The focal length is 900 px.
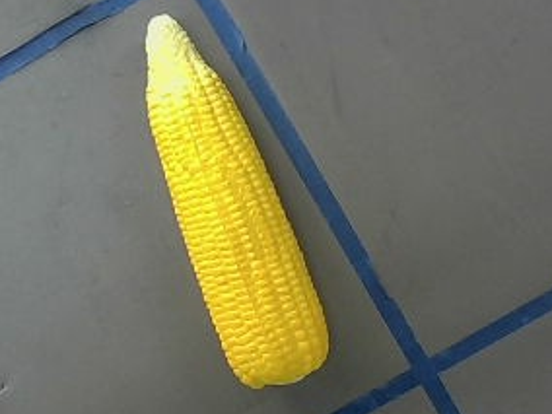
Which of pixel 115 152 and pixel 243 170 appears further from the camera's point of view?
pixel 115 152

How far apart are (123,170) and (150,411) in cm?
12.5

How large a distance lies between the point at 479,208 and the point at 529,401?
10.4cm

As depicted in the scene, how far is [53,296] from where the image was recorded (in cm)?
45.5

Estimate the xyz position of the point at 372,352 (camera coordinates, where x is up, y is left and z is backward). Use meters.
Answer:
(-0.075, -0.049, -0.464)

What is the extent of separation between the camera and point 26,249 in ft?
1.483

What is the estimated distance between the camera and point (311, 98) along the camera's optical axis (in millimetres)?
452

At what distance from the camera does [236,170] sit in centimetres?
41.1

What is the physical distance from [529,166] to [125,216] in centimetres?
20.6

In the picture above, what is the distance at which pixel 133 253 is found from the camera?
45.5 cm

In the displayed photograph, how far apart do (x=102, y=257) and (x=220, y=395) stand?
94 millimetres

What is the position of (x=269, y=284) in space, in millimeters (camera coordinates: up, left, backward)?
(-36, 3, -413)

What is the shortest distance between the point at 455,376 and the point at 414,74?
156 millimetres

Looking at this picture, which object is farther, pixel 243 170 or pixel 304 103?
pixel 304 103

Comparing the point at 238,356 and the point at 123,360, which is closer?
the point at 238,356

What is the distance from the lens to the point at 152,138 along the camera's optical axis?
0.450 m

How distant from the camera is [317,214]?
1.500 ft

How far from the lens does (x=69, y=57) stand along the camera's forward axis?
44.6 cm

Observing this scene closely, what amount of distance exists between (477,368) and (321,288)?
91 millimetres

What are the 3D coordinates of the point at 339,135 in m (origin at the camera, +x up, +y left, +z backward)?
(0.036, -0.032, -0.454)

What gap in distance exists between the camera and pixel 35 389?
18.03 inches
